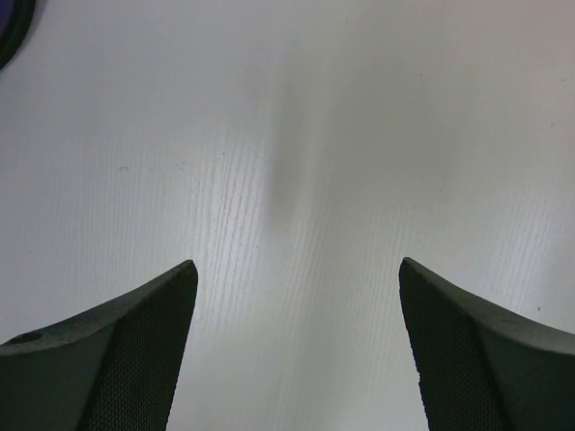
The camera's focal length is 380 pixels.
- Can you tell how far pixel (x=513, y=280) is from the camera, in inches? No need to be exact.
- Roughly 12 inches from the viewpoint.
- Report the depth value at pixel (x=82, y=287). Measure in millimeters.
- I'd say 314 millimeters.
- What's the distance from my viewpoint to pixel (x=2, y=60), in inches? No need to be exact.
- 11 inches.
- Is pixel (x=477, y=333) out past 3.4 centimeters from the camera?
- Yes
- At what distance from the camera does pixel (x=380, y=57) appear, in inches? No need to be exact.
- Looks like 11 inches.
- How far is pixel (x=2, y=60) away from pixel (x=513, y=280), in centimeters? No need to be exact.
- Best guess: 43 centimeters.
